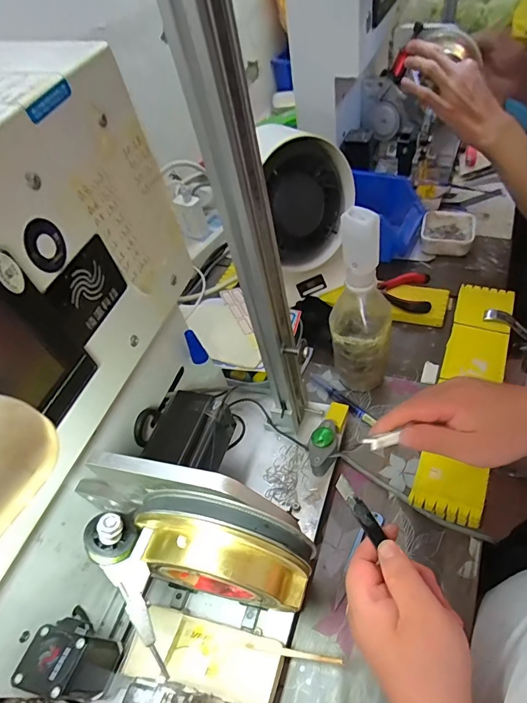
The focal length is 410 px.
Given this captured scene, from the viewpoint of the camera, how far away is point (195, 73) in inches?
9.92

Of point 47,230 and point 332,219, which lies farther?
point 332,219

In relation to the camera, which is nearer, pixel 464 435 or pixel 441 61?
pixel 464 435

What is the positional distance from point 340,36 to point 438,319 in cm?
37.6

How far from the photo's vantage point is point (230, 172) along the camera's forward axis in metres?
0.283

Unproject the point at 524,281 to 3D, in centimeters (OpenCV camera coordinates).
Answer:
(47.5, -11.7, 72.2)

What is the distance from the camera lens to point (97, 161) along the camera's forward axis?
11.74 inches

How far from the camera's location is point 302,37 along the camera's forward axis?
0.657 m

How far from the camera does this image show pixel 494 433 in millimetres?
272

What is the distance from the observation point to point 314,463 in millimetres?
408

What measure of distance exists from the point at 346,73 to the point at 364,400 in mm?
459

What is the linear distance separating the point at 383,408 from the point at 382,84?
0.559 meters

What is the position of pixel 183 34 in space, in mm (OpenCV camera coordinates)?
(-32, -141, 243)

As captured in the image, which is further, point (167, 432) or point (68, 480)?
point (167, 432)

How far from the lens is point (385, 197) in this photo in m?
0.701

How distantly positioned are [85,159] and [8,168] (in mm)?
52

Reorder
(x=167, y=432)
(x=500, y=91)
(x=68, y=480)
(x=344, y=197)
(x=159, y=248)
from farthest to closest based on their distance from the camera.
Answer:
(x=500, y=91), (x=344, y=197), (x=167, y=432), (x=159, y=248), (x=68, y=480)

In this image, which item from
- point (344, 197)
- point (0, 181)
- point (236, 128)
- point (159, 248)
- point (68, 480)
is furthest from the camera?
point (344, 197)

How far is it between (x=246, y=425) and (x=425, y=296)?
0.320 meters

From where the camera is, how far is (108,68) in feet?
1.011

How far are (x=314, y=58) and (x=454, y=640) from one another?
72.8cm

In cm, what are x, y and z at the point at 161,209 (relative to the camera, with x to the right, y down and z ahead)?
(-7.1, -9.7, 35.7)

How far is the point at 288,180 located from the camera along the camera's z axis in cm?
55.6
